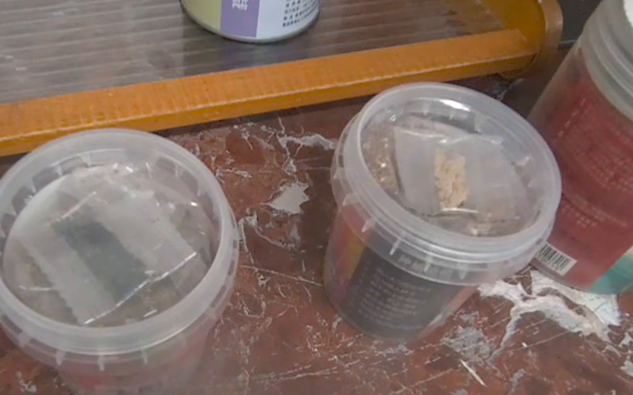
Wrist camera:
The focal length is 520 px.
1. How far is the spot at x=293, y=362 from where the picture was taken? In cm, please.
19.1 centimeters from the camera.
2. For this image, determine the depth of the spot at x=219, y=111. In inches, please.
Depth: 9.5 inches.
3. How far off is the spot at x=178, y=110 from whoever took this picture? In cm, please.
Depth: 23.0 centimeters.
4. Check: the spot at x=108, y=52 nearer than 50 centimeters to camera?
Yes
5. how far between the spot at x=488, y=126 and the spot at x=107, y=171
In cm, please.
12.7 centimeters
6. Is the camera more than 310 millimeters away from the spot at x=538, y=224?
No
